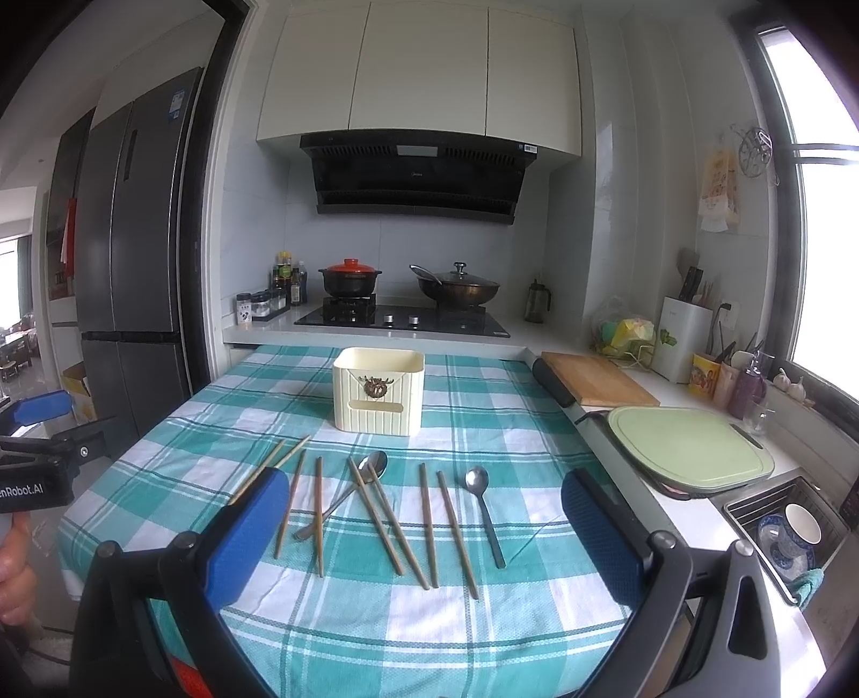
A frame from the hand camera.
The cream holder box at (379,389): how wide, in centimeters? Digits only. 15.7
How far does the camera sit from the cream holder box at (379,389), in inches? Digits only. 22.1
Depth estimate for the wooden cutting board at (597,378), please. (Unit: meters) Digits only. 0.724
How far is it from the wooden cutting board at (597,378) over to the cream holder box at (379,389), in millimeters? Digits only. 522
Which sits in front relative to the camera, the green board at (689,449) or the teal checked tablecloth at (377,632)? teal checked tablecloth
